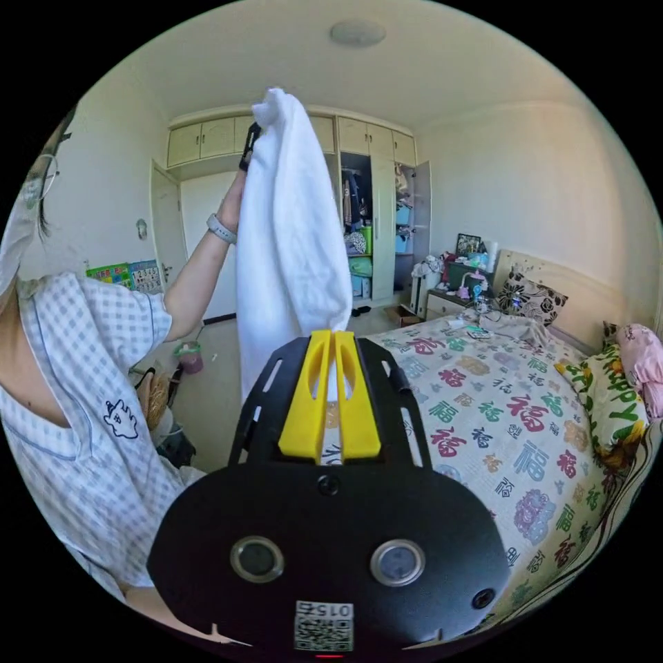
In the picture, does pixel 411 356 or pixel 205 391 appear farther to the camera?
pixel 205 391

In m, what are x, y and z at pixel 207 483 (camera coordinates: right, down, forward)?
(-0.037, 0.043, 0.041)

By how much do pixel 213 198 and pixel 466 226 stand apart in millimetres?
3174

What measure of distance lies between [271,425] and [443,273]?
7.823 feet

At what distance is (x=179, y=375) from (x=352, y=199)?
2.86 m

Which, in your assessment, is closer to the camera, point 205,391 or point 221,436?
point 221,436

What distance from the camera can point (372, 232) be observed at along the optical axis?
233.0cm

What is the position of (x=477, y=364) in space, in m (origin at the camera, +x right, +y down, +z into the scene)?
(0.761, 0.136, 0.846)

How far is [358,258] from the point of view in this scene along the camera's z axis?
2.48m

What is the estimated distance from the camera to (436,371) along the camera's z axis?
0.83 metres

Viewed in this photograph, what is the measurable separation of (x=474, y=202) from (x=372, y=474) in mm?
2680

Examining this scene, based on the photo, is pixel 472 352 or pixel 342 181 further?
pixel 342 181

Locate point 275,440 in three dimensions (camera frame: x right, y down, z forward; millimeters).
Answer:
(-20, 36, 61)

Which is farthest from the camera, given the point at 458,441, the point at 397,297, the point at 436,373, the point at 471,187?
the point at 397,297

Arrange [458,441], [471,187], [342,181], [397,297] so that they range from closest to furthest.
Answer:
[458,441] → [471,187] → [342,181] → [397,297]

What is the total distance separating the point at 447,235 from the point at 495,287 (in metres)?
0.95

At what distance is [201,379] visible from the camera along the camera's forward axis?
1607 millimetres

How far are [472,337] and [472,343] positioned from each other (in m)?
0.10

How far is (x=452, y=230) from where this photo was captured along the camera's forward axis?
6.370ft

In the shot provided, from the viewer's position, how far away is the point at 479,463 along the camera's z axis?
41.4cm

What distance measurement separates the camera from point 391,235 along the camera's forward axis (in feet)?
7.88

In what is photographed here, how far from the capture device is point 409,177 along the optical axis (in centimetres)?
214.6

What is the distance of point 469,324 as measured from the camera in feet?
4.09
